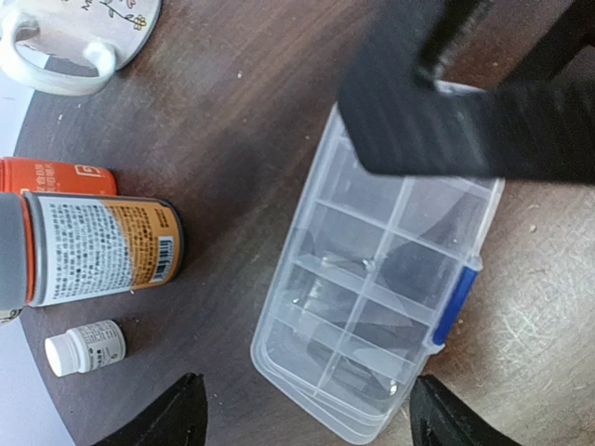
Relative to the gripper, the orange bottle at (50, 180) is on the left.
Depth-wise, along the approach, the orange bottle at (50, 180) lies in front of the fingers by 8.6 cm.
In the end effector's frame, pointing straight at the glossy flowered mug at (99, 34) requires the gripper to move up.
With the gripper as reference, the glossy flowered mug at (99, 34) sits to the left.
